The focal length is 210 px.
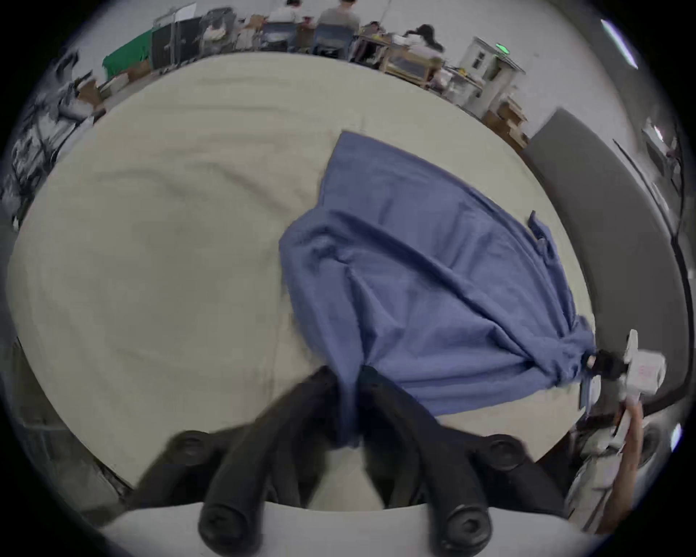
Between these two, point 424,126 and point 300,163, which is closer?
point 300,163

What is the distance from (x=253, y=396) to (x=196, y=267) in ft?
0.358

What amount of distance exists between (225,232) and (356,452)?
8.17 inches

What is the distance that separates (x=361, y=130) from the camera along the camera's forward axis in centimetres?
28.1

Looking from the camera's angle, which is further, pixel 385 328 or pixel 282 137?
pixel 282 137

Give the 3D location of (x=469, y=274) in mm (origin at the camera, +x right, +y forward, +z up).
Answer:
(139, 210, 6)

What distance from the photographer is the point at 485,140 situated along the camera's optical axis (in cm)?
56.7

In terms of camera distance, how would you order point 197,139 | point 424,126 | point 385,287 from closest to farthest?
1. point 385,287
2. point 197,139
3. point 424,126

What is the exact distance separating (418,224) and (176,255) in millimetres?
233

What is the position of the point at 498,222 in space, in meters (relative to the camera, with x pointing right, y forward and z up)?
(0.235, 0.259, 0.089)

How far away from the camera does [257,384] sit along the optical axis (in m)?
0.122

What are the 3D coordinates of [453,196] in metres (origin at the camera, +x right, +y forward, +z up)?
(0.143, 0.243, 0.114)

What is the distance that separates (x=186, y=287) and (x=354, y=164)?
0.221 meters

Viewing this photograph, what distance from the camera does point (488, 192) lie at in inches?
13.13

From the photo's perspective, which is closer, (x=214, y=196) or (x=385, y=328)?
(x=385, y=328)

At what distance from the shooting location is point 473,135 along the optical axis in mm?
533

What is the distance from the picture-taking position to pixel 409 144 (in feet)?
1.004

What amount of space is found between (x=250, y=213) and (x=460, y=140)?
1.883ft

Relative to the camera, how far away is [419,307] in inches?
6.45

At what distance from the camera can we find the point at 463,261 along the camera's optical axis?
0.689 ft

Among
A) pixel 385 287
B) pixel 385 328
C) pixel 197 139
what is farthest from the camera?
pixel 197 139

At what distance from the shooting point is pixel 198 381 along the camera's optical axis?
0.360 feet

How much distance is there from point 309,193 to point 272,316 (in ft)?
0.417
